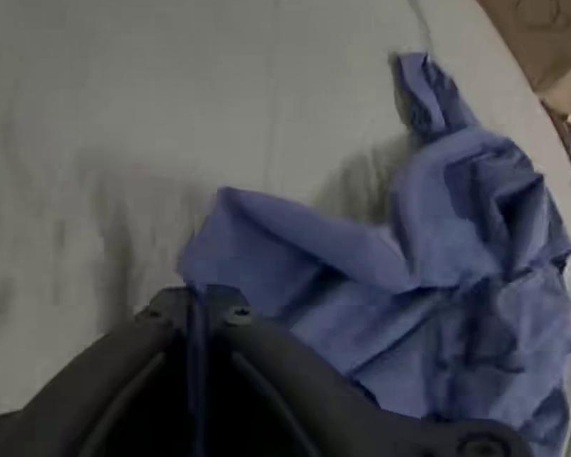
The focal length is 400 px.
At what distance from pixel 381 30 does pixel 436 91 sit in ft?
0.283

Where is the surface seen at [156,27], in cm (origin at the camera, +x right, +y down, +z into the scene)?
(-8.0, -12.7, 22.3)

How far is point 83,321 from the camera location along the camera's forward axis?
0.156 m

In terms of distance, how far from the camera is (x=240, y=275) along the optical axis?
0.201 meters

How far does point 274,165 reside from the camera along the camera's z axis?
240mm

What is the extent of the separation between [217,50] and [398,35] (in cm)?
24.9

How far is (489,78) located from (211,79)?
0.464 m

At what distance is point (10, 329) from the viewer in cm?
13.8

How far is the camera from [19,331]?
0.458 ft

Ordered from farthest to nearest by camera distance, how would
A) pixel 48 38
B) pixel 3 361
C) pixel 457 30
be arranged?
pixel 457 30
pixel 48 38
pixel 3 361

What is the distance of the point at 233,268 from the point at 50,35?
16.5cm

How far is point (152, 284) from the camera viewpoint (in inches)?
7.06

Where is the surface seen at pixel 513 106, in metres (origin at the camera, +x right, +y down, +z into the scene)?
(0.350, -0.157, 0.536)

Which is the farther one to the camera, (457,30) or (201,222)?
(457,30)

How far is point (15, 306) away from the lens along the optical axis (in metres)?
0.141

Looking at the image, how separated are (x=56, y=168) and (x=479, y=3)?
2.881ft

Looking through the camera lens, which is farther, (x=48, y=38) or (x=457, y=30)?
(x=457, y=30)

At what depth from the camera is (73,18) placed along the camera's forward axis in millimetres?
191

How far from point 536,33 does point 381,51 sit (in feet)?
1.811

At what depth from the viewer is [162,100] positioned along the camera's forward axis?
21.0cm

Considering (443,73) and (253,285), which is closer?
(253,285)

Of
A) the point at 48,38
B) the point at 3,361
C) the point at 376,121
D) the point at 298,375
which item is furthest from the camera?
the point at 376,121

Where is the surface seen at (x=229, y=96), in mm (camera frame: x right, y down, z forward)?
(-34, -82, 238)
